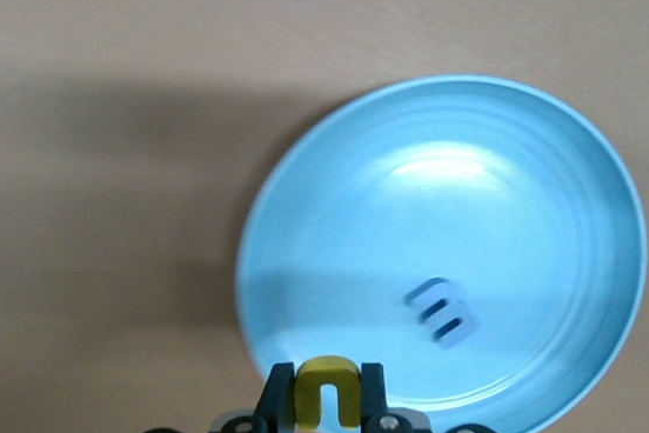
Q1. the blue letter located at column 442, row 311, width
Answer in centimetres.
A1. 2.6 cm

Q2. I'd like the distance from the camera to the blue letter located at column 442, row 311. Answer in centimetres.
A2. 23.5 cm

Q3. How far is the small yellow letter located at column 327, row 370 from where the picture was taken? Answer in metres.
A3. 0.146 m

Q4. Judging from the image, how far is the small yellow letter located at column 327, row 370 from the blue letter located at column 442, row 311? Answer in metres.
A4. 0.104 m

